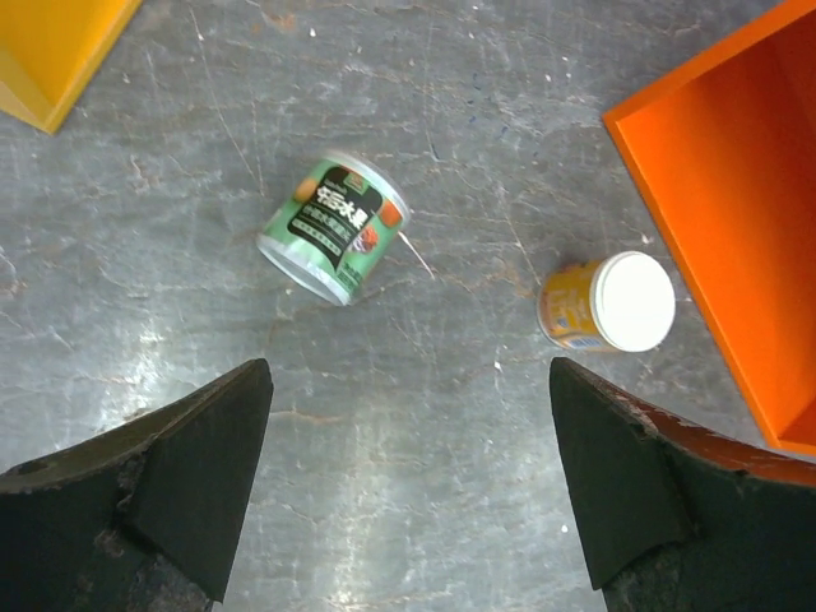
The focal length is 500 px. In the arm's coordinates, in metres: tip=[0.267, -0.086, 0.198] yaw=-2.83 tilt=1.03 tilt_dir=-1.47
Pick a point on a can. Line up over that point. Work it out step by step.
Can: pixel (333, 230)
Where the gripper would land: (315, 365)
Error right in the picture: about -0.002 m
Error up in the picture: about 0.073 m
Picture right, in the arm's axes = (cos(yaw), sin(yaw)) = (cos(-2.83), sin(-2.83)) = (-0.952, -0.307)
Picture up, in the arm's axes = (-sin(yaw), cos(yaw)) = (0.307, -0.952)
Move = error right * picture right + error up * picture up = -0.002 * (-0.952, -0.307) + 0.073 * (0.307, -0.952) = (0.024, -0.069) m
New position = tip + move = (0.267, -0.086) + (0.024, -0.069) = (0.291, -0.155) m
Distance to move = sqrt(0.024^2 + (-0.069)^2) = 0.073 m
Already lined up (within 0.02 m)? 0.073 >= 0.02, so no
